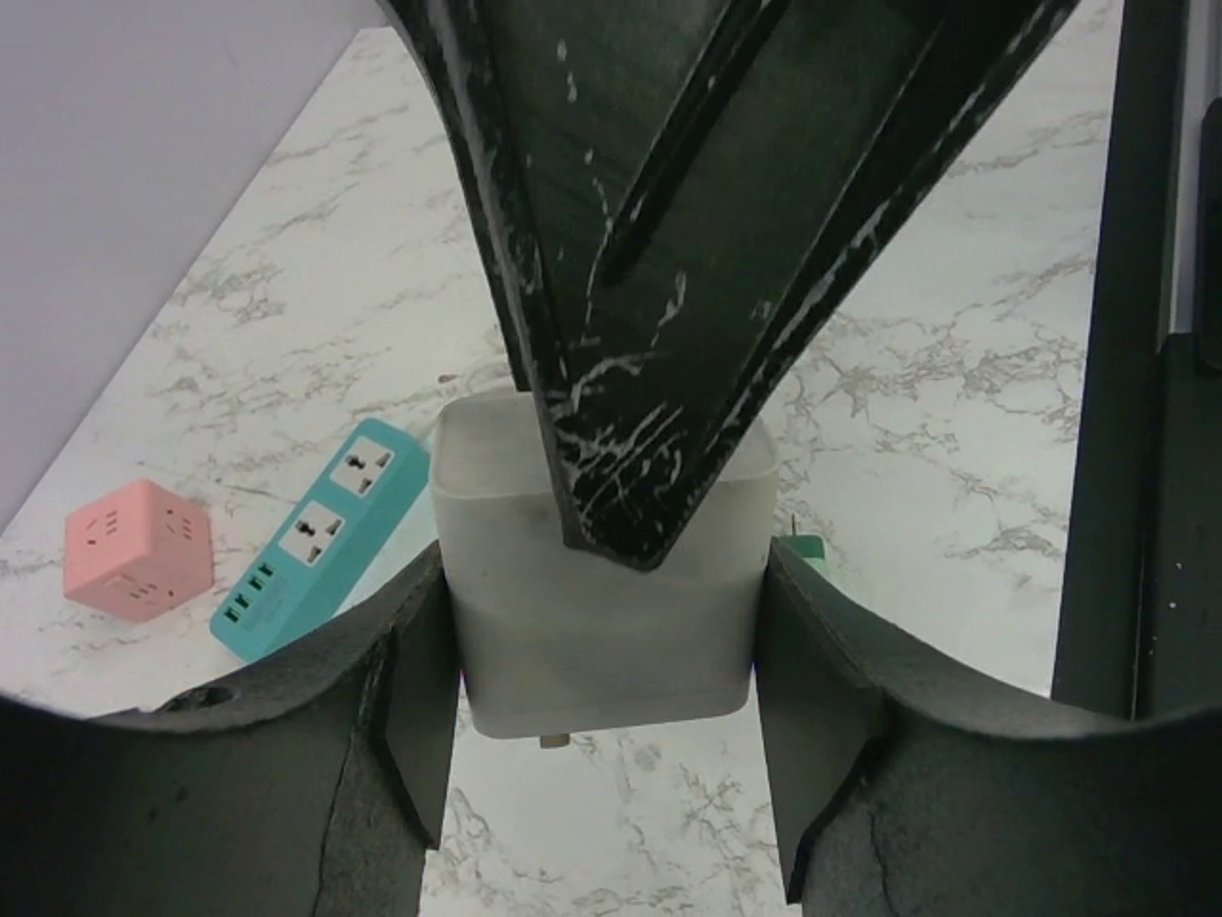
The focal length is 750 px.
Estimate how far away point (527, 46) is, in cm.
7.4
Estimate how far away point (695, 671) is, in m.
0.13
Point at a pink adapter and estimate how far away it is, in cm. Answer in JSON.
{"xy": [138, 545], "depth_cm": 43.9}
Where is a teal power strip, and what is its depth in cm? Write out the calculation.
Pixel: (298, 581)
Edges: (241, 655), (410, 436)
Apparent span = √((410 − 241)² + (655 − 436)²) = 277 px
True span ≈ 15.7 cm
Distance = focal length × true span ÷ apparent span = 750 × 15.7 ÷ 277 = 42.5 cm
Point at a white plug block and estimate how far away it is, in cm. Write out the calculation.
Pixel: (579, 640)
Edges: (445, 565), (764, 565)
Apparent span = 764 − 445 = 319 px
True span ≈ 5.1 cm
Distance = focal length × true span ÷ apparent span = 750 × 5.1 ÷ 319 = 12.0 cm
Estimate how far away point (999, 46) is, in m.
0.07
